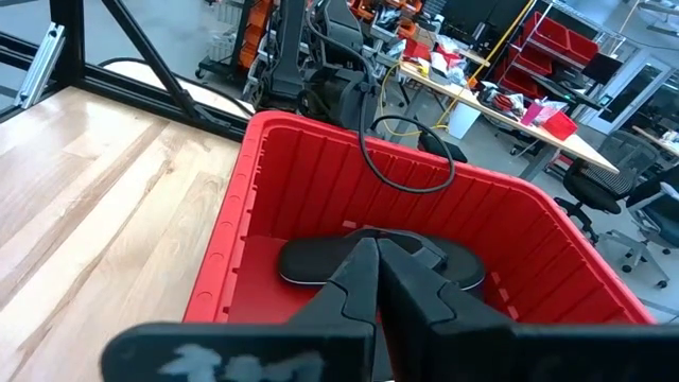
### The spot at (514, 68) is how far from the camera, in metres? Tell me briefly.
The spot at (514, 68) has a depth from the camera of 3.742 metres.

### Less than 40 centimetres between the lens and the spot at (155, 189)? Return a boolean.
false

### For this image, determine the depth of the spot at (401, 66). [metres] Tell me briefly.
In camera coordinates, the spot at (401, 66) has a depth of 2.155 metres.

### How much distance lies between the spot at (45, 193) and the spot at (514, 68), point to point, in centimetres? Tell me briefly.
Measured in 3D, the distance from the spot at (45, 193) to the spot at (514, 68) is 425.2 centimetres.

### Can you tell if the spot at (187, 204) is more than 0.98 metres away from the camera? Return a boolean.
false

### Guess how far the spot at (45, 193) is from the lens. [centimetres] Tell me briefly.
The range from the camera to the spot at (45, 193) is 43.9 centimetres.

